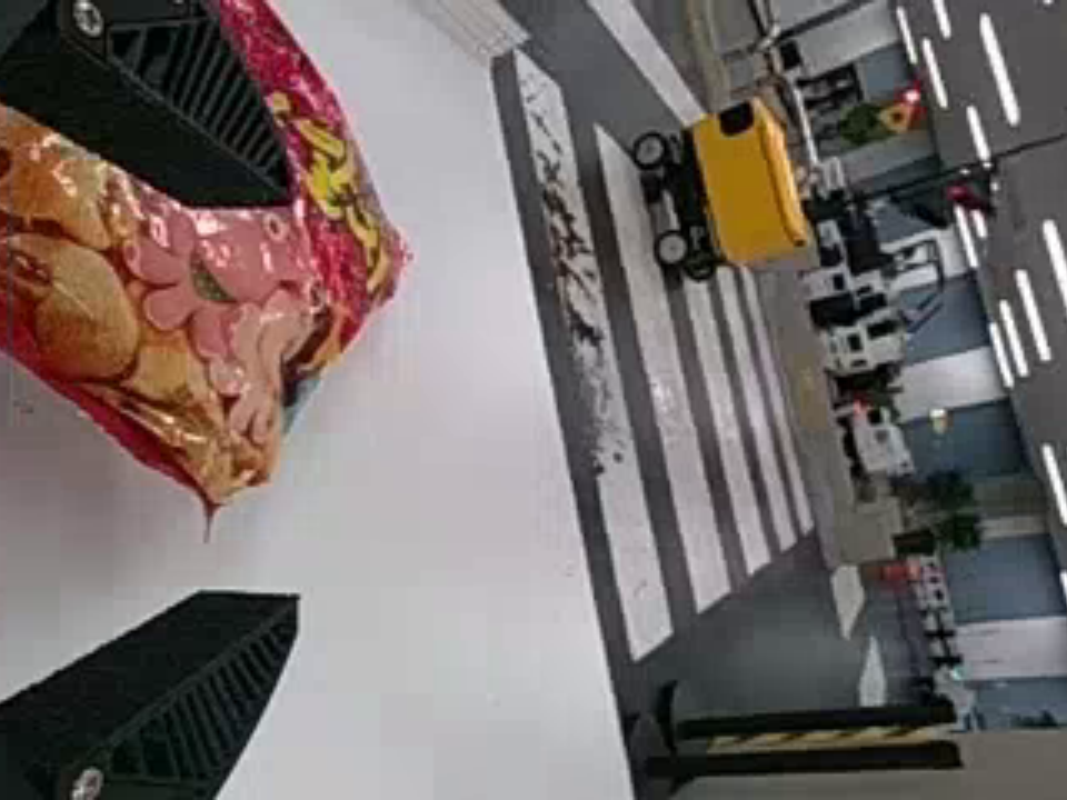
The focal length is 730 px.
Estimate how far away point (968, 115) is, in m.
9.246
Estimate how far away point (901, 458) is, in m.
8.660
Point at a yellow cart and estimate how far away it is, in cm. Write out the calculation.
Pixel: (718, 168)
Edge pixels: (700, 125), (739, 263)
Span in pixels = √((739 − 700)² + (263 − 125)²) = 143 px
Actual span ≈ 70.9 cm
Depth = focal length × actual span ÷ span in pixels = 730 × 70.9 ÷ 143 = 361.9 cm
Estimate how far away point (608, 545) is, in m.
2.375
